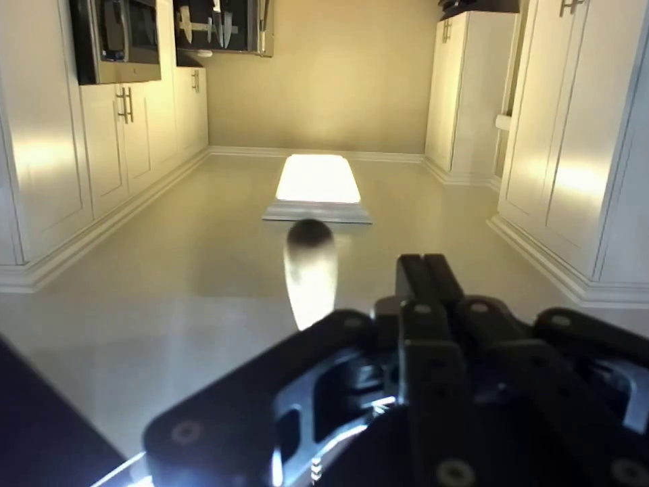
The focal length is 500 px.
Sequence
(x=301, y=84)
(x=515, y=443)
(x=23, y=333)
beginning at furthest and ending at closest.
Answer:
(x=301, y=84) > (x=23, y=333) > (x=515, y=443)

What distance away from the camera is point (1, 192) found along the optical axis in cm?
144.8

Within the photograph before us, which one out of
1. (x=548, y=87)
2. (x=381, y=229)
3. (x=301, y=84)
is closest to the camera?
(x=548, y=87)

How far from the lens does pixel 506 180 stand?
2.37 meters

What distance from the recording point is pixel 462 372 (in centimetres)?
9.4

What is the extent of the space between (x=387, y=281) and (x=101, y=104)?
1.31 meters

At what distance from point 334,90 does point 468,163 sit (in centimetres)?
117.7

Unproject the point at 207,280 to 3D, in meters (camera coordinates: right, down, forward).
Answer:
(-0.391, 0.124, 1.678)

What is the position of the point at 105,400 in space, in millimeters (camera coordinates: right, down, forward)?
(-465, 335, 1068)

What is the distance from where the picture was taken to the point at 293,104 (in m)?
3.80

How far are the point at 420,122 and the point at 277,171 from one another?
1.28 metres

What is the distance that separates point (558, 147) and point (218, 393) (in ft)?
6.60

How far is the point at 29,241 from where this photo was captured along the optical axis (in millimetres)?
1524

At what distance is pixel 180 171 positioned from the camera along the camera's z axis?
309.1 centimetres

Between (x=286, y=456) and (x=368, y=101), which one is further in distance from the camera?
(x=368, y=101)

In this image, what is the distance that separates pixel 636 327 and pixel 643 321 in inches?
2.02

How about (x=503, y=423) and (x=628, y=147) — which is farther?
(x=628, y=147)

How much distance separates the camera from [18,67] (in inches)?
56.43

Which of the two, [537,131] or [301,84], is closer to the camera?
[537,131]

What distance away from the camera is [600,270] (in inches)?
62.86

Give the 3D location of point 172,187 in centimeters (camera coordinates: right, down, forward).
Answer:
(-86.0, -31.5, 282.6)

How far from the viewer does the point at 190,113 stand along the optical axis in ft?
10.80

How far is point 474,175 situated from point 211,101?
6.605 ft
